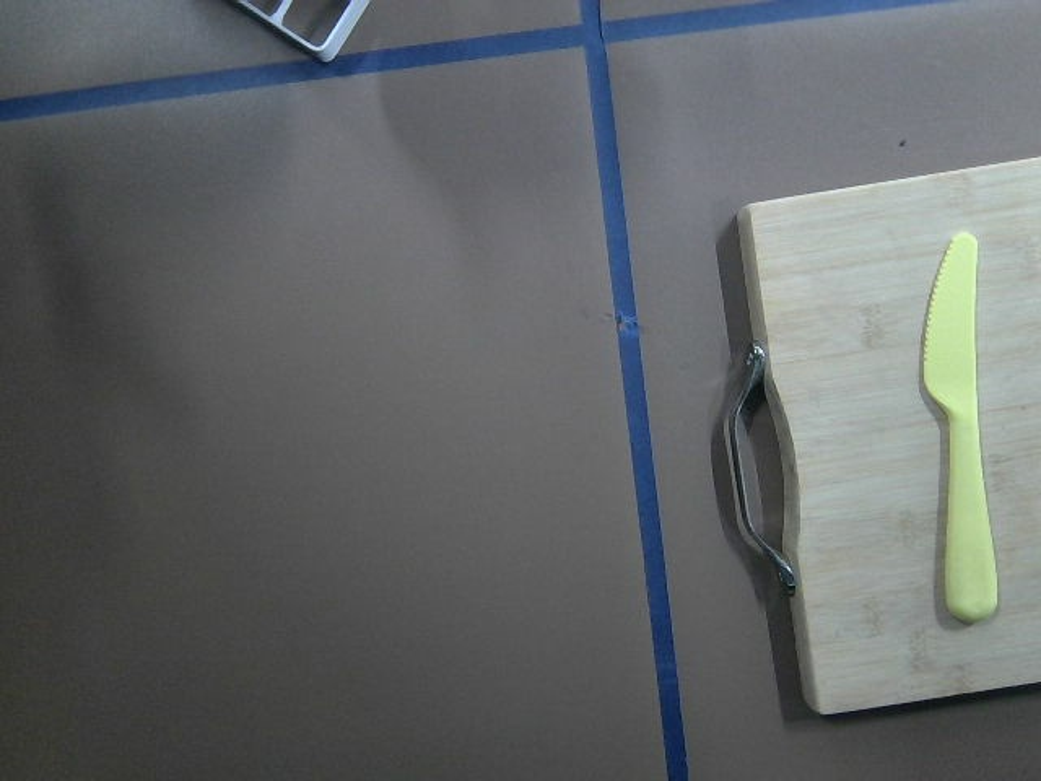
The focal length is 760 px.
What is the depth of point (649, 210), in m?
0.35
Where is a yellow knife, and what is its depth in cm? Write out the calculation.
Pixel: (949, 349)
Edge pixels: (946, 250), (969, 622)
Span in the image = √((969 - 946)² + (622 - 250)²) = 373 px
Physical span ≈ 16.8 cm
Depth = focal length · physical span / span in the image = 760 · 16.8 / 373 = 34.2 cm
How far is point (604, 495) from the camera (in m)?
0.36
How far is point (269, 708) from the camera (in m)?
0.36
